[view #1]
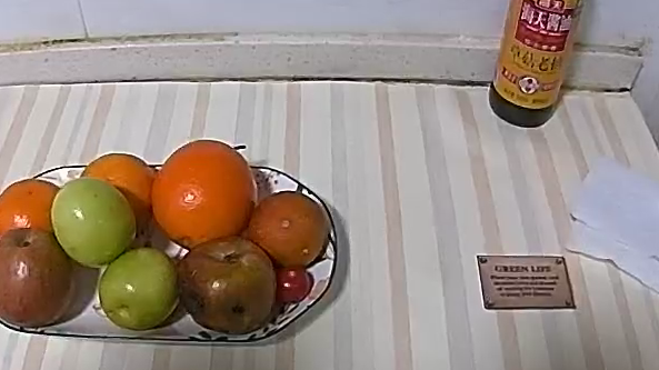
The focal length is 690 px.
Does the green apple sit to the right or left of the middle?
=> left
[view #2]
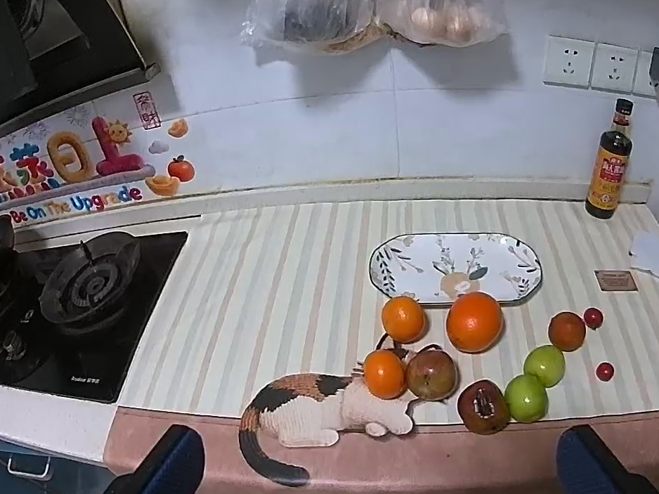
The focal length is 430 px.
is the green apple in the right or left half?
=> right
